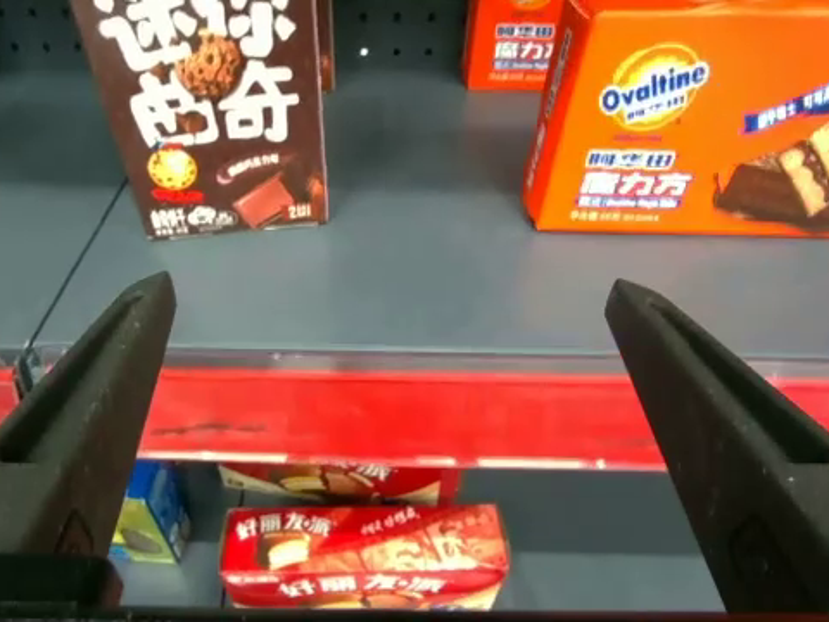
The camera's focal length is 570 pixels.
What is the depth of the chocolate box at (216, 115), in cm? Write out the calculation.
True size ~ 8.9 cm
Edge pixels: (109, 120), (321, 111)
Size in the image = sqrt((321 - 109)**2 + (120 - 111)**2) = 212 px
Distance from the camera = focal length * true size / size in the image = 570 * 8.9 / 212 = 23.9 cm
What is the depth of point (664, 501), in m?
0.631
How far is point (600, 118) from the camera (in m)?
0.246
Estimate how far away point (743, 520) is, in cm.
8.0
